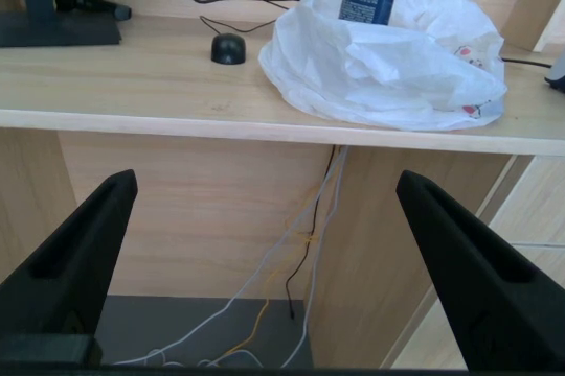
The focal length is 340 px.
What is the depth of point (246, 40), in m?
0.568
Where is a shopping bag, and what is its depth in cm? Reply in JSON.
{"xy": [386, 68], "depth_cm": 26.4}
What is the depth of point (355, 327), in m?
0.760
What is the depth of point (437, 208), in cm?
10.7
